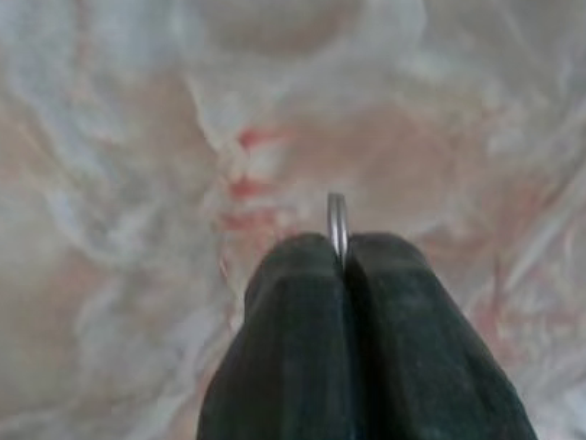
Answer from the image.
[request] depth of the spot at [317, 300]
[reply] 0.067 m
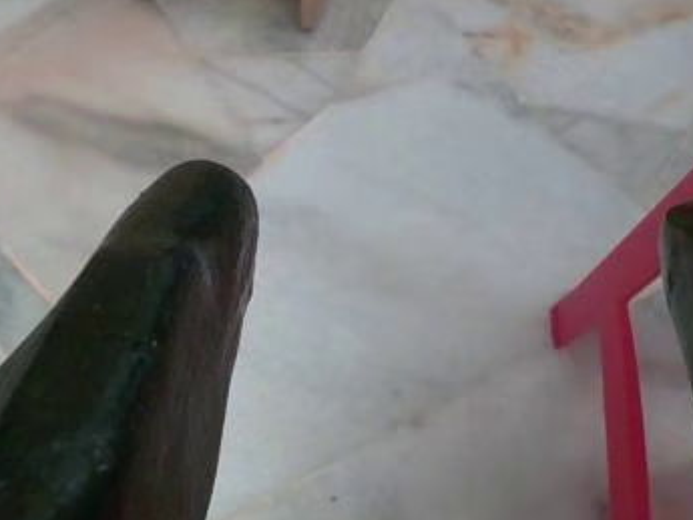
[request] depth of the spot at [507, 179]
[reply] 0.766 m
